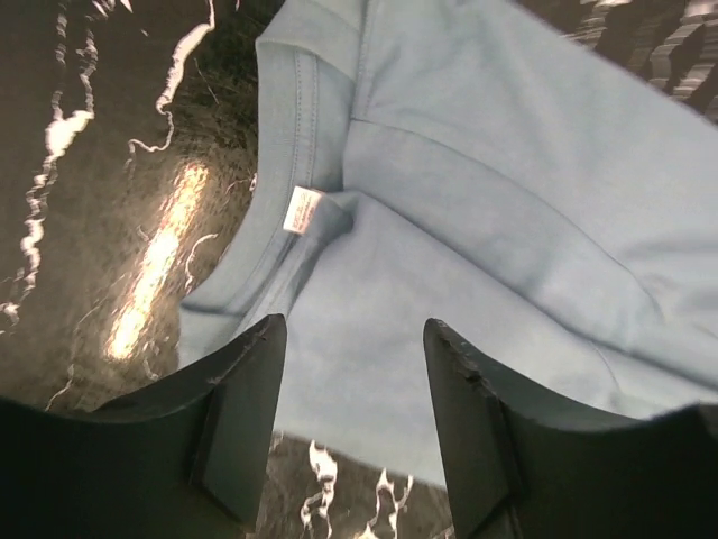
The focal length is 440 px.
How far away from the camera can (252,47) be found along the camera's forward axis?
0.221 m

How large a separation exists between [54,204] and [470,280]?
22.8 centimetres

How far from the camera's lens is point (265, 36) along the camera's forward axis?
0.709ft

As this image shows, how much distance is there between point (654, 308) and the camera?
0.297 m

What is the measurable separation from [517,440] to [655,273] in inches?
11.29

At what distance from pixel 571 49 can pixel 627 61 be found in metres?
0.039

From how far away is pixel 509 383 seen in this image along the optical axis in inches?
3.56

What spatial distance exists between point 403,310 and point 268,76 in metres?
0.145

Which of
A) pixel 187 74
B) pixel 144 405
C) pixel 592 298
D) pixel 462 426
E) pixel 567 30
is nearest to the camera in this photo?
pixel 144 405

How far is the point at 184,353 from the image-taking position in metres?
0.251

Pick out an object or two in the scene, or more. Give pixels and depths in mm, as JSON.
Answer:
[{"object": "grey-blue t-shirt", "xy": [494, 225], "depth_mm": 263}]

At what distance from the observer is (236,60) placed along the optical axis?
221 millimetres

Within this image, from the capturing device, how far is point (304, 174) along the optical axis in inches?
9.32

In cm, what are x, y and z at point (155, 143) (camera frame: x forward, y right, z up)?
(22.4, -10.6, 6.7)

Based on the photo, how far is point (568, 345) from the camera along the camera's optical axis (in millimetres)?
278

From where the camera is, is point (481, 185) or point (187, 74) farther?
point (481, 185)

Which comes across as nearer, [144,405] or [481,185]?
[144,405]

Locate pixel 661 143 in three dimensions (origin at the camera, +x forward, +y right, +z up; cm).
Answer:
(26.9, 18.7, 8.1)
